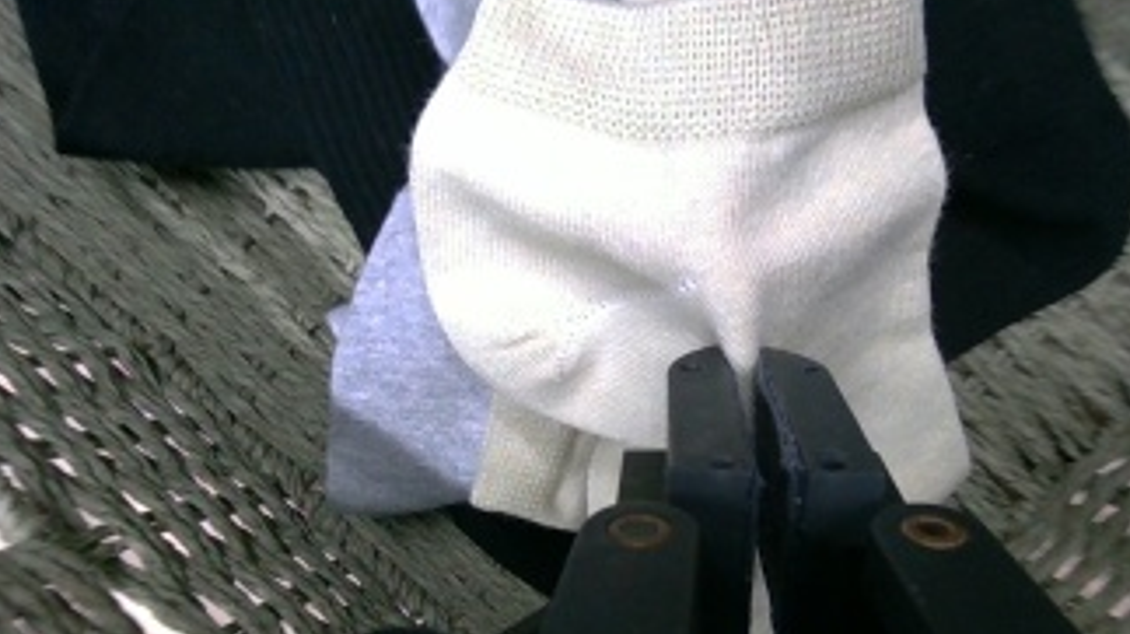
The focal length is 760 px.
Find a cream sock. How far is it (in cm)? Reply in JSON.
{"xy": [676, 162], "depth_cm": 10.4}
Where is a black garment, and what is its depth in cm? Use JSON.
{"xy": [239, 57], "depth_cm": 17.0}
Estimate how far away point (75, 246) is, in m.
0.192
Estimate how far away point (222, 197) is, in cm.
18.8
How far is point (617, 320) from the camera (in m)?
0.126
